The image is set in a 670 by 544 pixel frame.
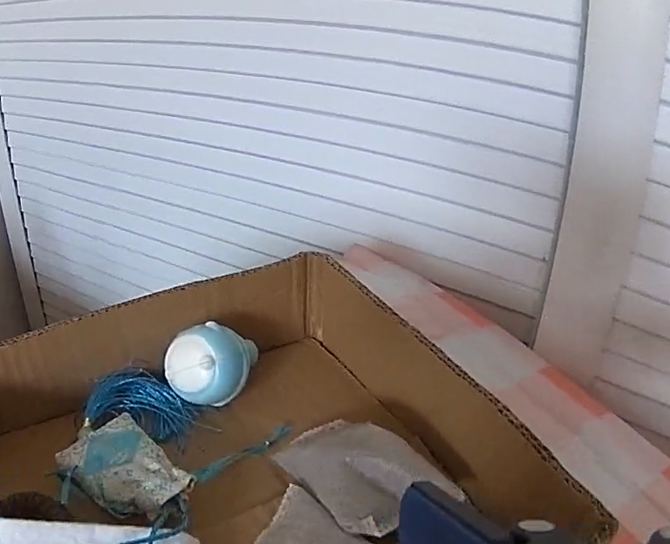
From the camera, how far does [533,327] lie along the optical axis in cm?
50.4

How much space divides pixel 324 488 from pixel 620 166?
264 mm

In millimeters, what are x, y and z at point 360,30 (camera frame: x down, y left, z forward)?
(-185, -26, 480)

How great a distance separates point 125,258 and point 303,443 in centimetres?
52.0

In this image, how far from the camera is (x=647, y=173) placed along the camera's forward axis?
37.2cm

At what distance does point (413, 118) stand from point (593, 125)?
154 mm

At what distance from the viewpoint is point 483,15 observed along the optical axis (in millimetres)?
423

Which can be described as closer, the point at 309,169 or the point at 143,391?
the point at 143,391

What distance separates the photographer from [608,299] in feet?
1.375

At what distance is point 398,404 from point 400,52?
0.262m

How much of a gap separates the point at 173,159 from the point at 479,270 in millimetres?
330

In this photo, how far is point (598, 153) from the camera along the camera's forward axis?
38.3 centimetres

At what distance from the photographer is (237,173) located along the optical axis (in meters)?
0.613

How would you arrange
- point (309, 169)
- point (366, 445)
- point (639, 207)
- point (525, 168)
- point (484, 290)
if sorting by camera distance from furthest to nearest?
point (309, 169), point (484, 290), point (525, 168), point (639, 207), point (366, 445)

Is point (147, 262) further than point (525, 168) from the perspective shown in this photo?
Yes

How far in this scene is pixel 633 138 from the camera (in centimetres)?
36.7

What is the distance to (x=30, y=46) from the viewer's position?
0.694 m

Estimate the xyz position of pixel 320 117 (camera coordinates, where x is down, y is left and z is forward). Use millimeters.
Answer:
(-129, 9, 536)

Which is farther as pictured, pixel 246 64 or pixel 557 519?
pixel 246 64

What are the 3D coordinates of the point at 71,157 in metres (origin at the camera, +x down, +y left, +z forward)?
(-0.145, 0.314, 0.741)

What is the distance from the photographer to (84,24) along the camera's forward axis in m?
0.631

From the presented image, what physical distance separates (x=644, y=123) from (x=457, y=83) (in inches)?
5.78

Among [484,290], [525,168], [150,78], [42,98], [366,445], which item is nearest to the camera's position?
[366,445]
